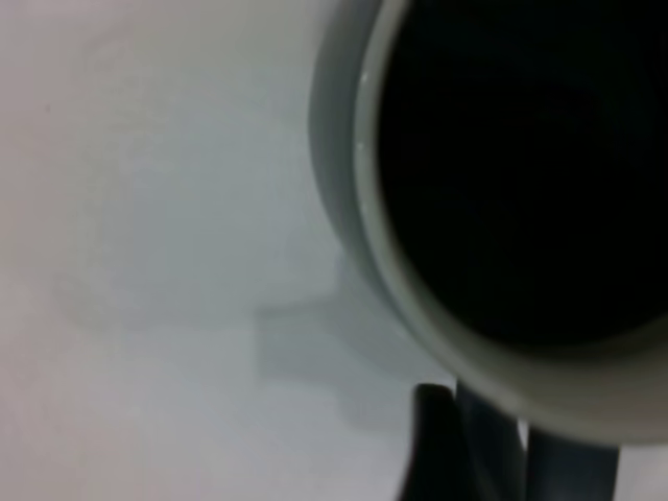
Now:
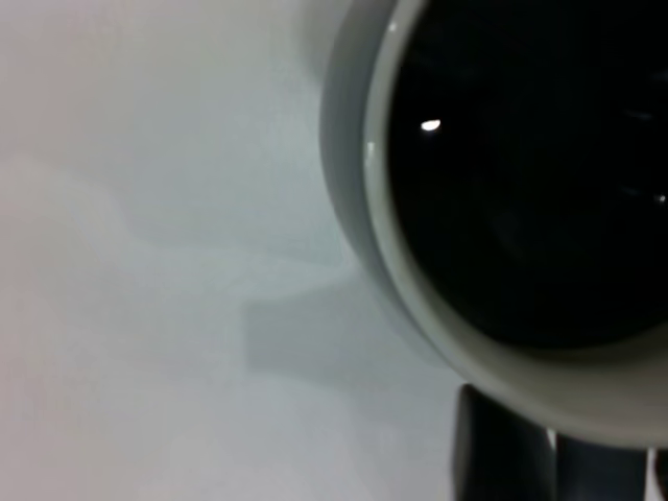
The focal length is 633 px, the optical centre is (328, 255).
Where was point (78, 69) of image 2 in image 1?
out of view
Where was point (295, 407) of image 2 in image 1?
out of view
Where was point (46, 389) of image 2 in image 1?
out of view
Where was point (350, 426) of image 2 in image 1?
out of view
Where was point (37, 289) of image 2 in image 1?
out of view
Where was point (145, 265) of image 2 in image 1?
out of view
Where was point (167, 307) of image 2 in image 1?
out of view
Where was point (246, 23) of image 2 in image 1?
out of view
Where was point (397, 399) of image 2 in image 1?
out of view
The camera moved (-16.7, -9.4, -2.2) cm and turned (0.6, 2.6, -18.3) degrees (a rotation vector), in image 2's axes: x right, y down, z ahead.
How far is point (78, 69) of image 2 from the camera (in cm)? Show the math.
Match in image 1: out of view, so can't triangulate
Estimated depth ≈ 18.0 cm
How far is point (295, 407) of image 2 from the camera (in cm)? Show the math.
Match in image 1: out of view, so can't triangulate
Estimated depth ≈ 20.3 cm
